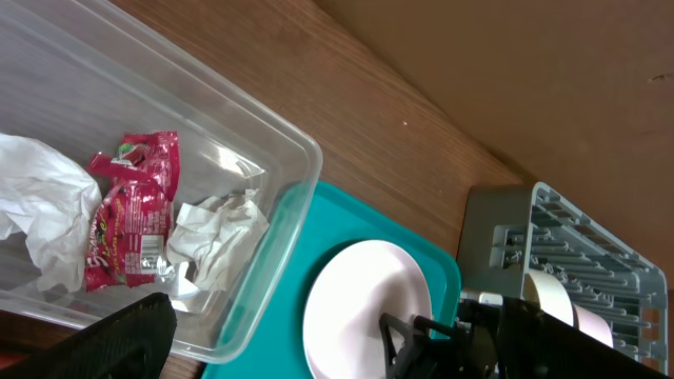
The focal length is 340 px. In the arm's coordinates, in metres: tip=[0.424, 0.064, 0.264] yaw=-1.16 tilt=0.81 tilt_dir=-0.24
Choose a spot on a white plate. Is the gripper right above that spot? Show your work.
White plate: at (371, 282)
Going straight down, the gripper lands at: (187, 263)
Gap right in the image: about 0.215 m
Gap up in the image: about -0.028 m
Image right, in the arm's axes = (cos(yaw), sin(yaw)) = (cos(-1.16), sin(-1.16)) = (0.399, -0.917)
Image up, in the arm's axes = (-sin(yaw), cos(yaw)) = (0.917, 0.399)
Move = gap right * image right + gap up * image up = 0.215 * (0.399, -0.917) + (-0.028) * (0.917, 0.399) = (0.060, -0.208) m
Target = tip + move = (0.424, 0.064) + (0.060, -0.208) = (0.484, -0.144) m
Distance to move = sqrt(0.060^2 + (-0.208)^2) = 0.216 m
Lined up (within 0.02 m)? 0.216 >= 0.02, so no
